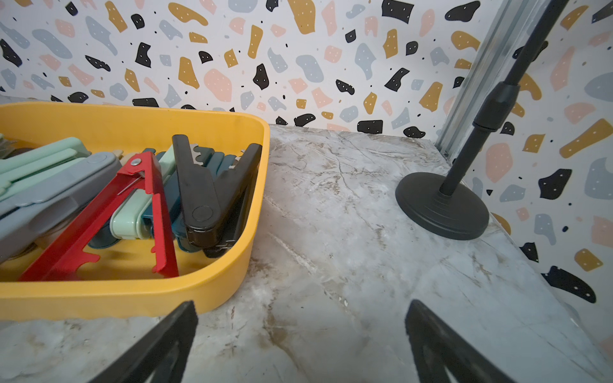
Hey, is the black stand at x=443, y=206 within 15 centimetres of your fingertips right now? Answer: nope
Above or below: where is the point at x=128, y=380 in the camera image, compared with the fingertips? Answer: below
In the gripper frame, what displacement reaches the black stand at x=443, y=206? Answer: right 18.1 centimetres; down 5.3 centimetres; forward 17.7 centimetres
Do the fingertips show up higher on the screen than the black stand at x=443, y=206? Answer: nope
